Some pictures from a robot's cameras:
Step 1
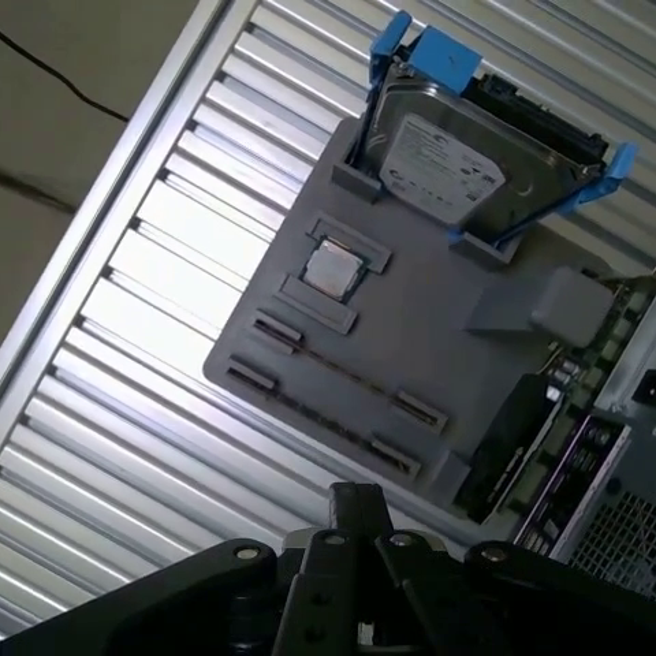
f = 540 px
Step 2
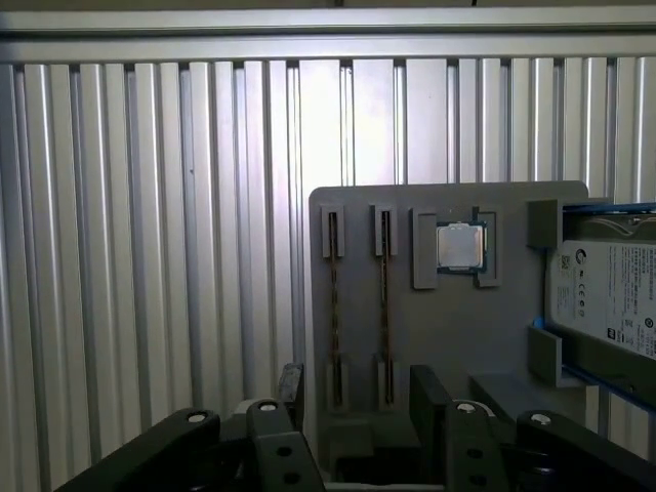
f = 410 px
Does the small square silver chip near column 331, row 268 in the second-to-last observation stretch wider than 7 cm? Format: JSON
{"estimate": false}
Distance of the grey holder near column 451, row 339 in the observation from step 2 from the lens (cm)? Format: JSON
{"estimate_cm": 29.9}
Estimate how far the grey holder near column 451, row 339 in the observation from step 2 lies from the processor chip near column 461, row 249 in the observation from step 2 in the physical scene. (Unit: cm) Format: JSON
{"estimate_cm": 6.8}
